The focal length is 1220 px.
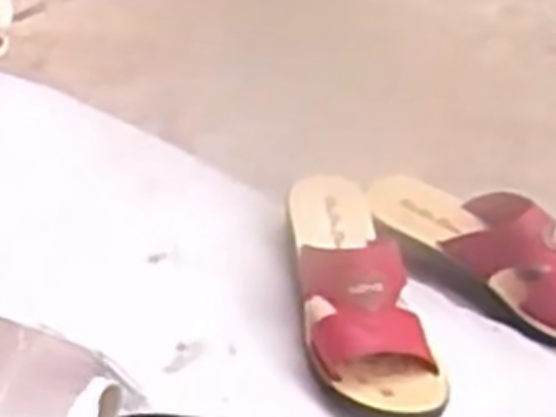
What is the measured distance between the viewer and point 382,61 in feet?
3.88

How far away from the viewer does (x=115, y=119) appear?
106.5 centimetres

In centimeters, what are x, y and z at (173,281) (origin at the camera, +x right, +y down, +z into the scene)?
(-8.2, 5.7, 94.9)

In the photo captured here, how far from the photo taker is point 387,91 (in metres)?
1.14

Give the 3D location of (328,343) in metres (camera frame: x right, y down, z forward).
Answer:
(0.035, 0.095, 0.865)

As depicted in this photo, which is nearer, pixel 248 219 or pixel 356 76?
pixel 248 219

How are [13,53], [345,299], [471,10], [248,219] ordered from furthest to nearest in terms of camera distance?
[471,10] → [13,53] → [248,219] → [345,299]

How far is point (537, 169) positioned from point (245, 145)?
25.3 centimetres

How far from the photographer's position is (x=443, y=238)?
96.1 centimetres

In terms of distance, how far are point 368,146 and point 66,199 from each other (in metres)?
0.26

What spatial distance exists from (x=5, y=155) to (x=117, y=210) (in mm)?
117

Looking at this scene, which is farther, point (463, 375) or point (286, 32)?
point (286, 32)

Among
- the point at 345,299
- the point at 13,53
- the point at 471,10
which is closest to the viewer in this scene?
the point at 345,299

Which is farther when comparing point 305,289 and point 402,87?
point 402,87

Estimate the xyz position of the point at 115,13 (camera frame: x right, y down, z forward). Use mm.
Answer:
(-162, -194, 1212)

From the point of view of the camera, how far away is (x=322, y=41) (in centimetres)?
120.8

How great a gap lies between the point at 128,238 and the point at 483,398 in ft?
1.01

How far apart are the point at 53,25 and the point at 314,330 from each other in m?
0.46

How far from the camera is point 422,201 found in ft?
3.20

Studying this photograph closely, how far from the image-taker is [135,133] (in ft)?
3.47

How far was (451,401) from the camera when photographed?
870 millimetres

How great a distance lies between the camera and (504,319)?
932 mm

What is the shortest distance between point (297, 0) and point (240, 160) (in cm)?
27.0
